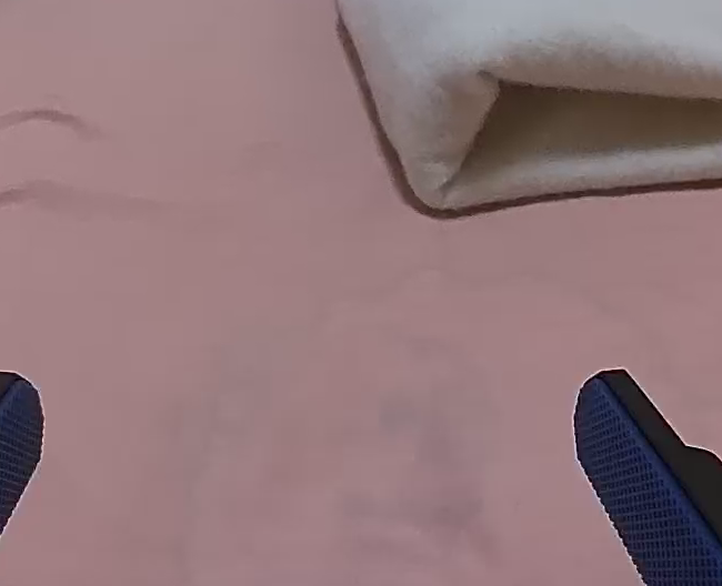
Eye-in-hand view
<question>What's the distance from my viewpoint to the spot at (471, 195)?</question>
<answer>0.296 m</answer>
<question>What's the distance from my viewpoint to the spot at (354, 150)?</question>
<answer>0.325 m</answer>
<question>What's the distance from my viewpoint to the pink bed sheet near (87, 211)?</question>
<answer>0.290 m</answer>
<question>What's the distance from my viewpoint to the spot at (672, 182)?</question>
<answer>0.314 m</answer>
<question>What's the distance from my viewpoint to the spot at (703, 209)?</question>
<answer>0.302 m</answer>
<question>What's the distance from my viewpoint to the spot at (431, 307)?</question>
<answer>0.260 m</answer>
